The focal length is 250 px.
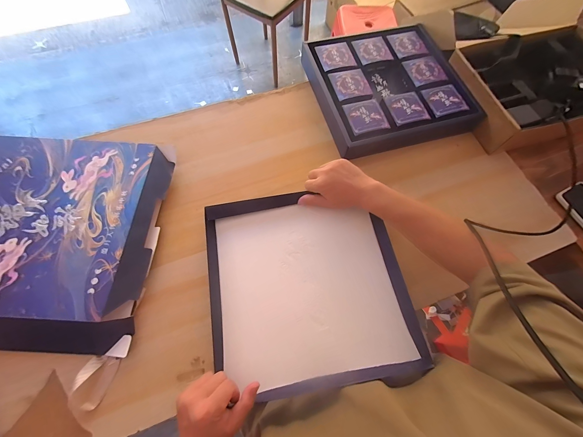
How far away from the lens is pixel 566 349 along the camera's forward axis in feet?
0.798

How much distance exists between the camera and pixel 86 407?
1.241 feet

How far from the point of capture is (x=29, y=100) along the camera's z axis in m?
1.398

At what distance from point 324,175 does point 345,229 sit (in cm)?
11.5

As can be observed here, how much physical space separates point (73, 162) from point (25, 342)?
1.072ft

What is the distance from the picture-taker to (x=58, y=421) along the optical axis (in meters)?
0.372

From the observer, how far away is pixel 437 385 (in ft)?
0.985

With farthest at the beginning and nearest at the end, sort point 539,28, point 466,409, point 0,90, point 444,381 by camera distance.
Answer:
point 0,90 > point 539,28 > point 444,381 > point 466,409

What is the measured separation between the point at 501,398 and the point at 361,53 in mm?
710

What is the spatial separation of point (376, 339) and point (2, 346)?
2.013 ft

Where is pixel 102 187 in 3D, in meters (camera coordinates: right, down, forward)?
(-0.368, -0.061, 0.479)

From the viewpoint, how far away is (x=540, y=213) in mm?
510

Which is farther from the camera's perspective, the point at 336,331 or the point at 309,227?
the point at 309,227

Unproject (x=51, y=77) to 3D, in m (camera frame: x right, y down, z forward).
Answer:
(-1.434, -0.843, 1.467)

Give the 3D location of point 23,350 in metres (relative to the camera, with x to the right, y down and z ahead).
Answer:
(-0.435, 0.215, 0.398)

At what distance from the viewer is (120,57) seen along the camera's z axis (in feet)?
5.269

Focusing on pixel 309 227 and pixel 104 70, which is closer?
pixel 309 227

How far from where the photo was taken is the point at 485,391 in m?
0.263

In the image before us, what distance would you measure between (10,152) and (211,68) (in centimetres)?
144.5

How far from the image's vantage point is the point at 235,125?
0.574 metres

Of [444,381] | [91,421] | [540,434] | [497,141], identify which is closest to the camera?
[540,434]

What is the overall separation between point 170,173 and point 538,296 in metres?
0.616

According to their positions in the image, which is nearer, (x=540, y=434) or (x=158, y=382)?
(x=540, y=434)
